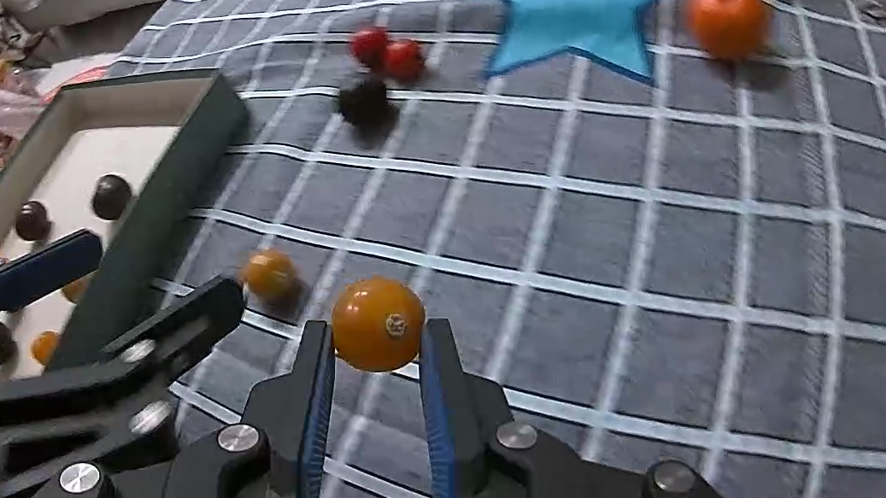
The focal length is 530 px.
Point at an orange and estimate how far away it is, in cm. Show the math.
Position in the image: (378, 318)
Edge pixels: (369, 370), (384, 278)
Apparent span = sqrt((384 - 369)**2 + (370 - 278)**2) = 93 px
Real span ~ 2.2 cm
Depth = focal length * real span / apparent span = 530 * 2.2 / 93 = 12.5 cm
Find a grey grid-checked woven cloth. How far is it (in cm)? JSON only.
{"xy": [753, 276], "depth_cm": 14.4}
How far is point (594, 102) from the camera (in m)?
0.212
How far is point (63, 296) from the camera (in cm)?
27.0
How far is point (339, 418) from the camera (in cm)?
17.6
